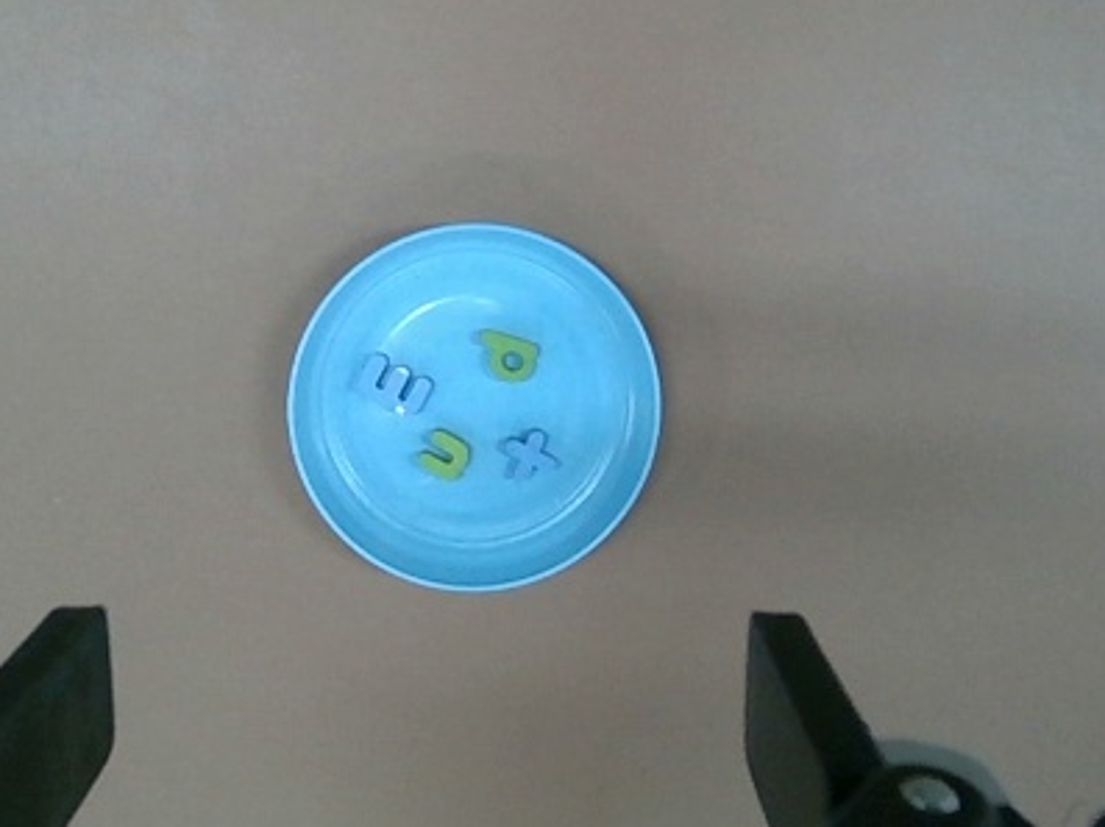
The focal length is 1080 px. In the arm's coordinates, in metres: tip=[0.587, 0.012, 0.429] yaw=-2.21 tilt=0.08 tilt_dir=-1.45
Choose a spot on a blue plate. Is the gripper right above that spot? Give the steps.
Blue plate: at (477, 377)
Where the gripper would land: (435, 351)
Offset right in the image: about 0.023 m
Offset up in the image: about -0.015 m
Image right, in the arm's axes = (cos(yaw), sin(yaw)) = (cos(-2.21), sin(-2.21)) = (-0.597, -0.803)
Image up, in the arm's axes = (-sin(yaw), cos(yaw)) = (0.803, -0.597)
Move = offset right * image right + offset up * image up = 0.023 * (-0.597, -0.803) + (-0.015) * (0.803, -0.597) = (-0.026, -0.010) m
New position = tip + move = (0.587, 0.012) + (-0.026, -0.010) = (0.561, 0.002) m
Length of the move = sqrt((-0.026)^2 + (-0.010)^2) = 0.028 m
Lined up (within 0.02 m)? 0.028 >= 0.02, so no
